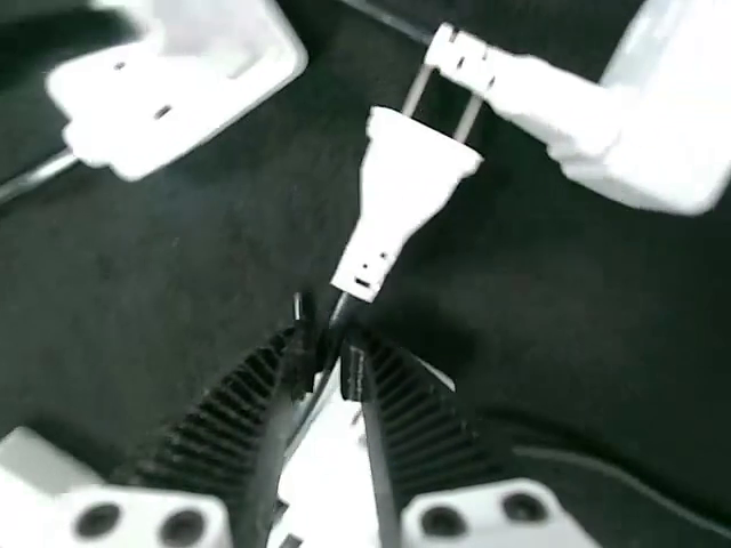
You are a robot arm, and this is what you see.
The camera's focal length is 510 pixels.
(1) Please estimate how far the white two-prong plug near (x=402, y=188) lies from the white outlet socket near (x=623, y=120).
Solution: approx 0.042 m
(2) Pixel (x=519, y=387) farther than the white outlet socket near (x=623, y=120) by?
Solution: Something like 0.056 m.
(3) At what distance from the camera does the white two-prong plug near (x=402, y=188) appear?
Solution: 0.105 m, roughly.
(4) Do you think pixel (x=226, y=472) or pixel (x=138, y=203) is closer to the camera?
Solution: Should be pixel (x=226, y=472).
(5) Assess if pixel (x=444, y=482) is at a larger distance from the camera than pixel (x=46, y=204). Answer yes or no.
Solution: No
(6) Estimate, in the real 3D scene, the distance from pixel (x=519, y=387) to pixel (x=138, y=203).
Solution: ~0.116 m
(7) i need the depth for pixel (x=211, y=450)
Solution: I'd say 0.089 m.
